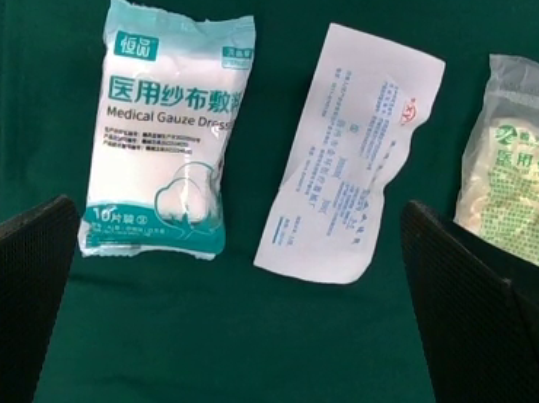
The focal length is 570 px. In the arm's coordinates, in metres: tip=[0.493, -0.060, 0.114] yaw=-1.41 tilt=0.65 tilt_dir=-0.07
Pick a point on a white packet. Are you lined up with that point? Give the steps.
White packet: at (375, 86)
Spot straight below the gripper: (210, 139)
Error right in the image ~ 0.070 m
Error up in the image ~ 0.018 m
Image right, in the arm's axes = (cos(yaw), sin(yaw)) = (cos(-1.41), sin(-1.41)) = (0.160, -0.987)
Image up, in the arm's axes = (-sin(yaw), cos(yaw)) = (0.987, 0.160)
Move = error right * image right + error up * image up = 0.070 * (0.160, -0.987) + 0.018 * (0.987, 0.160) = (0.029, -0.066) m
New position = tip + move = (0.493, -0.060) + (0.029, -0.066) = (0.522, -0.126) m
Distance to move = sqrt(0.029**2 + (-0.066)**2) = 0.072 m
Lined up (within 0.02 m)? 0.072 >= 0.02, so no
